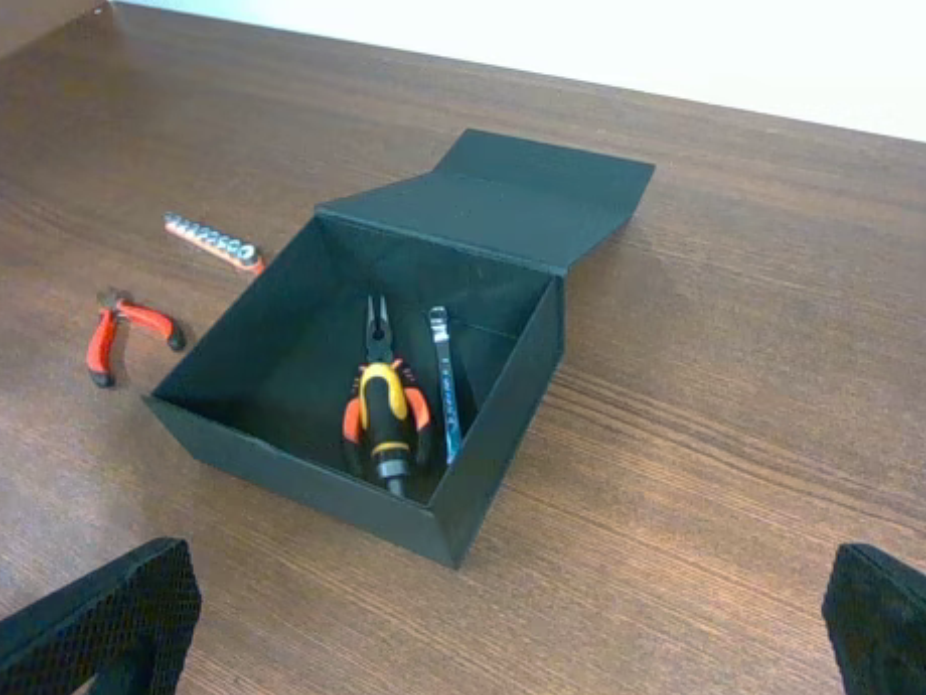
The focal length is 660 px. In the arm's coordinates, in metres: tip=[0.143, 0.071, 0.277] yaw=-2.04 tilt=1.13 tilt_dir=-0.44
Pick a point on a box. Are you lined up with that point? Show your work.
Box: pixel (464, 238)
Spot straight below the gripper: below the picture
Error right in the picture: about -0.048 m
Error up in the picture: about 0.313 m
Picture right, in the arm's axes = (cos(yaw), sin(yaw)) = (cos(-2.04), sin(-2.04)) = (-0.452, -0.892)
Picture up, in the arm's axes = (-sin(yaw), cos(yaw)) = (0.892, -0.452)
Move = error right * picture right + error up * picture up = -0.048 * (-0.452, -0.892) + 0.313 * (0.892, -0.452) = (0.301, -0.099) m
Goal = tip + move = (0.143, 0.071) + (0.301, -0.099) = (0.444, -0.028) m
Length of the move = sqrt(0.301^2 + (-0.099)^2) = 0.317 m
Lined up (within 0.02 m)? 0.317 >= 0.02, so no
